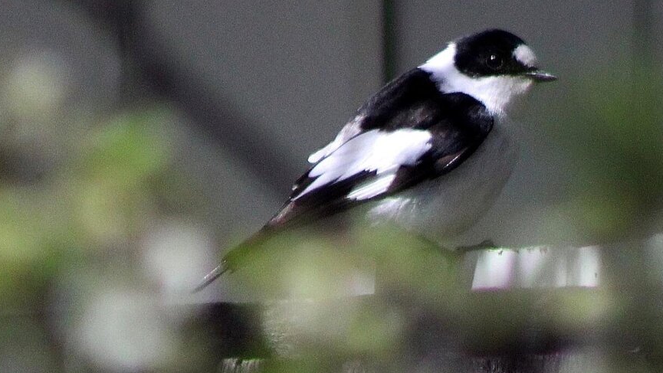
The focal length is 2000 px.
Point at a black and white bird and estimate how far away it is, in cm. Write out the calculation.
Position in the image: (420, 145)
Edges: (197, 288), (536, 65)
Span in pixels = sqrt((536 - 197)^2 + (288 - 65)^2) = 406 px
True span ≈ 12.3 cm
Distance from the camera = focal length * true span / span in pixels = 2000 * 12.3 / 406 = 60.6 cm
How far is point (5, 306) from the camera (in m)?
0.39
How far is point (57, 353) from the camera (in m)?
0.40
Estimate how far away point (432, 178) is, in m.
0.60
